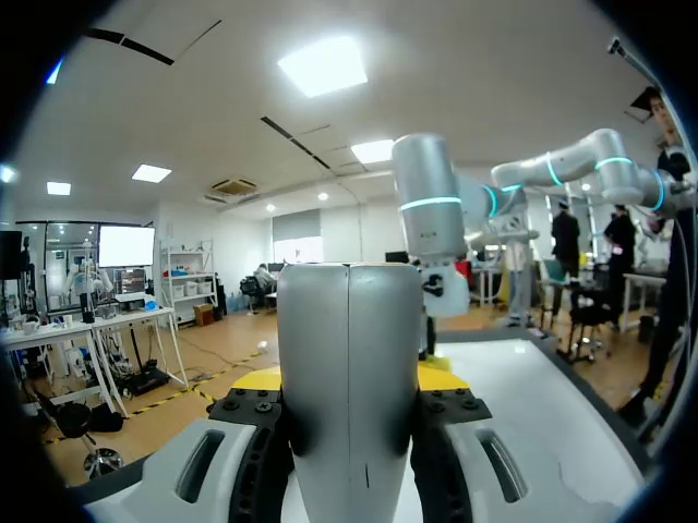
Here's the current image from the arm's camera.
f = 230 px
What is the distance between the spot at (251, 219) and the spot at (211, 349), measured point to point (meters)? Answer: About 3.808 meters apart.
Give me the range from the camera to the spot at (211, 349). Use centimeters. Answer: Depth: 248.5 centimeters.
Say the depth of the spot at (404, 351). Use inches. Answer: Estimated at 2.8 inches.
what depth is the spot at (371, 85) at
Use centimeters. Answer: Looks like 164.4 centimeters.
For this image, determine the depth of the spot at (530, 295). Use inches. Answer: It's 68.2 inches away.
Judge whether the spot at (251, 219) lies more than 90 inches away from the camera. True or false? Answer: true
